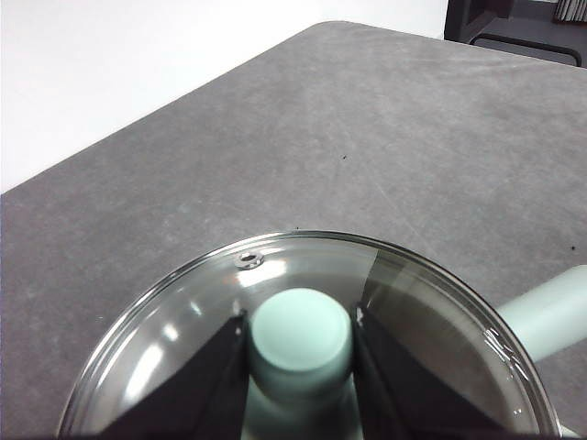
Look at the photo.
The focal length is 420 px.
### how much farther is point (400, 227) compared to point (564, 309)
Tell me briefly.
Roughly 20.3 centimeters farther from the camera.

### Of point (431, 196) and point (237, 299), which lies nearer to the camera? Answer in a sentence.
Point (237, 299) sits closer.

### is point (68, 104) further away than 80 centimeters from cam
Return a boolean.
False

### What's the range from the camera to point (348, 257)? Tell me briefly.
19.4 centimeters or so.

### What is the direct line distance between point (400, 227) and point (68, 104)? Answer in a sentence.
The distance is about 41.0 centimeters.

### Report the depth value at point (155, 196). Tell me briefly.
Depth: 45.7 centimeters.

### What is the true 3D distance from point (237, 299) to point (564, 309)? Tell me briefly.
Just about 15.3 centimeters.

